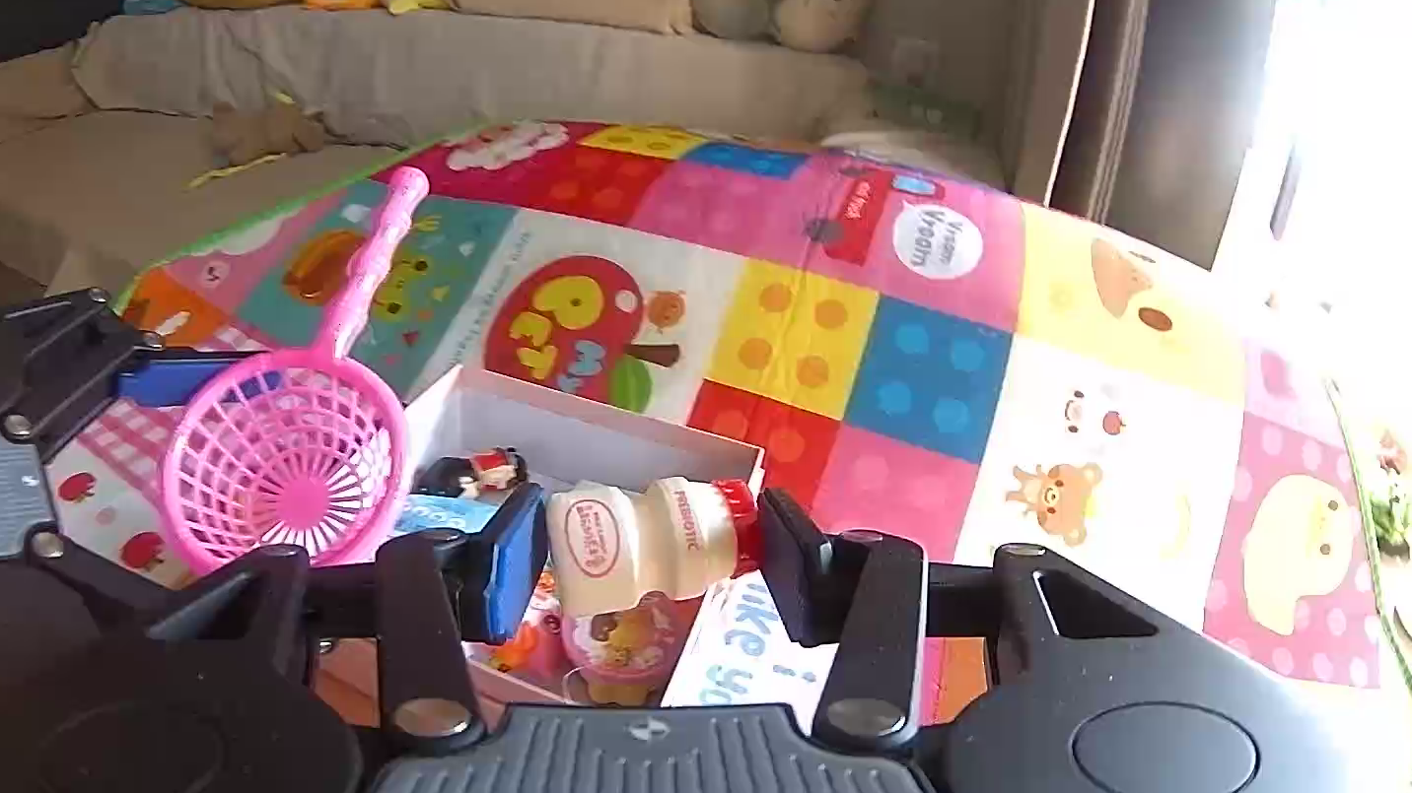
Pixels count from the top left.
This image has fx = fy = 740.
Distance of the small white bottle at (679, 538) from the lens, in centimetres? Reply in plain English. The photo places the small white bottle at (679, 538) at a depth of 12.0 centimetres.
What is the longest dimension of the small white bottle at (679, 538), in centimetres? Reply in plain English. At full length, the small white bottle at (679, 538) measures close to 3.6 centimetres.
